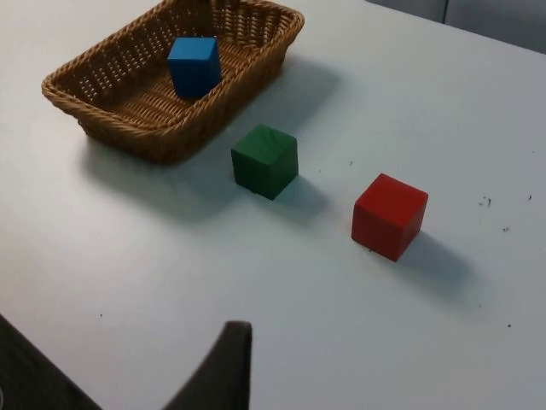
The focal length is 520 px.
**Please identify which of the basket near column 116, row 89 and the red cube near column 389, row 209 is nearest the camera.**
the red cube

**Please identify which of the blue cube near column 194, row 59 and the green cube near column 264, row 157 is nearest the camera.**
the green cube

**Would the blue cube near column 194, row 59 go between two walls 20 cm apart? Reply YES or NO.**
YES

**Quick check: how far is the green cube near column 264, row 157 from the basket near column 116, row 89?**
27 cm

